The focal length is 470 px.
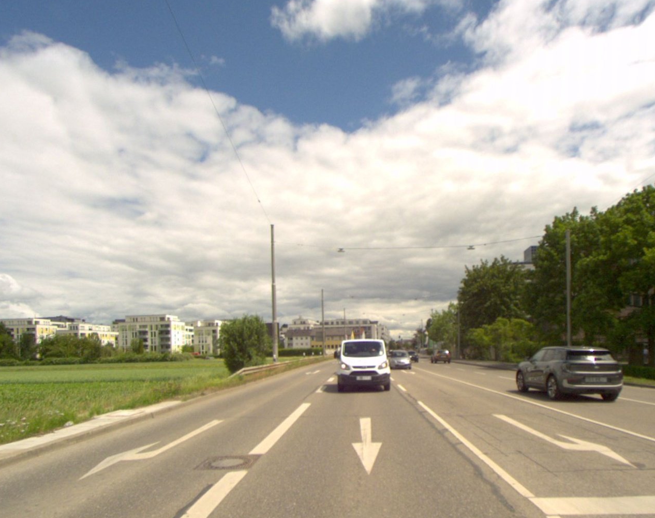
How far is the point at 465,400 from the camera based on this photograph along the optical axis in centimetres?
1394

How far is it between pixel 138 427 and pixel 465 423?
7.18m

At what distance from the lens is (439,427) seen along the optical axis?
9.23 m

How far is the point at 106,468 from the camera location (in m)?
6.64

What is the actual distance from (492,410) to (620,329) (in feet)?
67.2

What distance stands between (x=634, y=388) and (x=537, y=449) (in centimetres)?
549

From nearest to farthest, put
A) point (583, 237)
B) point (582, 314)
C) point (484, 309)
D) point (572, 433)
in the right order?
point (572, 433), point (582, 314), point (583, 237), point (484, 309)

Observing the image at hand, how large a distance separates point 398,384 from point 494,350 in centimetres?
4468

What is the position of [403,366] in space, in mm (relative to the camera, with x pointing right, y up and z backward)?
(6105, -8438, -36174)

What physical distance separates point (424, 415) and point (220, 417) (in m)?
5.08

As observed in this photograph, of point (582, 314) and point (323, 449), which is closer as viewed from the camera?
point (323, 449)

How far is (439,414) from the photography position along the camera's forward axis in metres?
11.1

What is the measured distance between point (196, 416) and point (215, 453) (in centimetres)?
464

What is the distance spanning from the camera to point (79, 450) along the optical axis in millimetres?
7937

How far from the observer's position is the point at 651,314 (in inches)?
1033

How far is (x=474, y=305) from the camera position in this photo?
64.2 m

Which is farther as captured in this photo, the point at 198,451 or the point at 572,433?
the point at 572,433

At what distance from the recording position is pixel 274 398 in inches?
628

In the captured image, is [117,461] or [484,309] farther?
[484,309]

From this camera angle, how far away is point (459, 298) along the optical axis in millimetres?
75678

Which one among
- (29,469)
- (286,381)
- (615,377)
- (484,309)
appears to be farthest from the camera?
(484,309)

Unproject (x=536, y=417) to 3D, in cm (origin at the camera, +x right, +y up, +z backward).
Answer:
(493, -365, -1024)

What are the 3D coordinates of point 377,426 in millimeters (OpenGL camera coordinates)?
(1074, -3543, -9541)
